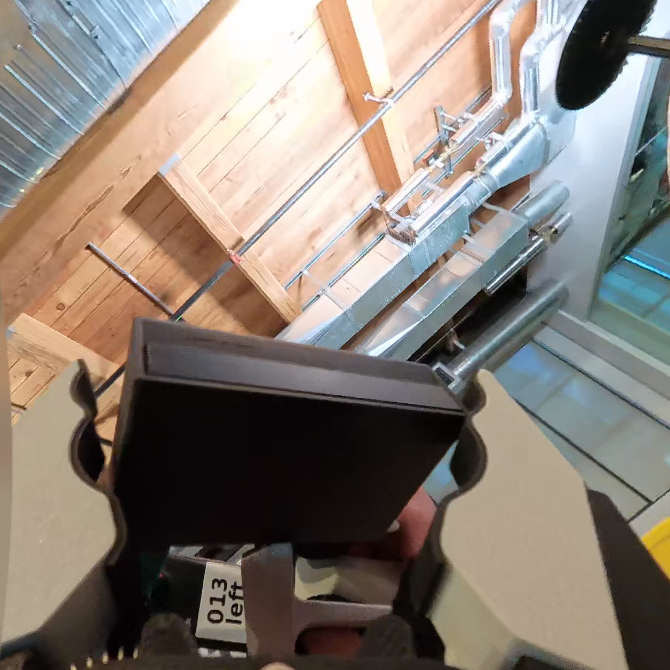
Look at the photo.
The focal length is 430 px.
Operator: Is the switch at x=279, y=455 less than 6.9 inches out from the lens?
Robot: yes
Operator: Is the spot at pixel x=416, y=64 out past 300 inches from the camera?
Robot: no
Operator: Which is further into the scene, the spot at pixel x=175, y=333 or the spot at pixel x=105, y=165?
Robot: the spot at pixel x=105, y=165
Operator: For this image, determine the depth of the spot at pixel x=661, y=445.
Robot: approximately 184.6 inches
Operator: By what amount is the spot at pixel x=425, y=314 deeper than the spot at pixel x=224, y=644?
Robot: approximately 143.9 inches
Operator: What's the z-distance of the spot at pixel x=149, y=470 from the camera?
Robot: approximately 3.5 inches
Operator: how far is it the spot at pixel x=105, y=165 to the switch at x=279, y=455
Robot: approximately 81.9 inches
